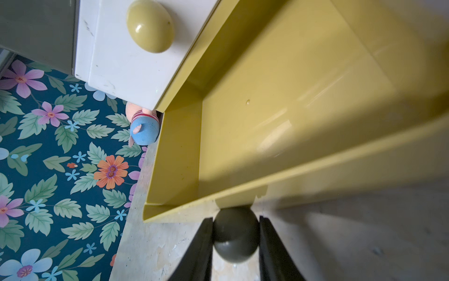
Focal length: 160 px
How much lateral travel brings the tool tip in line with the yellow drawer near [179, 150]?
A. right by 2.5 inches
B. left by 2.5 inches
B.
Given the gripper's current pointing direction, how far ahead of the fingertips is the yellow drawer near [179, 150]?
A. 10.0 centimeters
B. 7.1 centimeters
A.
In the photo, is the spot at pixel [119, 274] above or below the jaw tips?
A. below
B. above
A.
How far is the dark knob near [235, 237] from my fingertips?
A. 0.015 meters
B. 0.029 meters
A.
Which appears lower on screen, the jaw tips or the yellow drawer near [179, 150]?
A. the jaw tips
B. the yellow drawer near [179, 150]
A.
